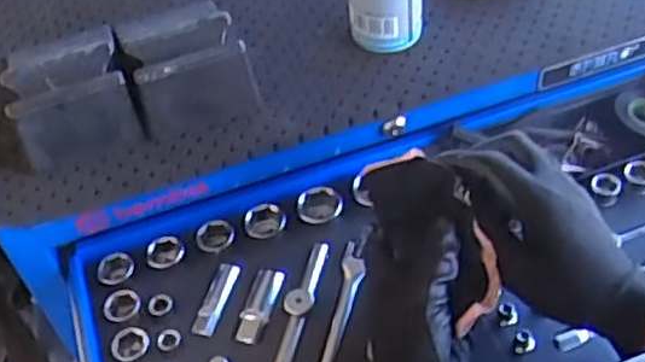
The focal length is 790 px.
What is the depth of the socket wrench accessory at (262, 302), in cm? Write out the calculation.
Edges: (273, 270), (243, 344)
True size ≈ 6.5 cm
Apparent size = √((273 - 243)² + (344 - 270)²) = 80 px
Depth = focal length × true size / apparent size = 790 × 6.5 / 80 = 64.2 cm
